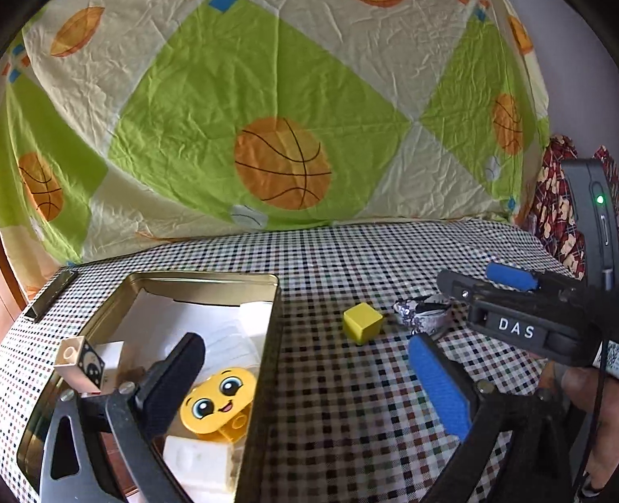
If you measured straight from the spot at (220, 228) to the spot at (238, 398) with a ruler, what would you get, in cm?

Roughly 34.5cm in a straight line.

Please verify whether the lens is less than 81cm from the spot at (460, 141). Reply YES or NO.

YES

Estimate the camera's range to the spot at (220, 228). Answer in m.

Around 0.430m.

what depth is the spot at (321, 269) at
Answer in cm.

Roughly 34.5cm from the viewpoint.

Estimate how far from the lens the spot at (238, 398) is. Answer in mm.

The depth is 136mm.

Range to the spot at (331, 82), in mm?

Close to 320mm.

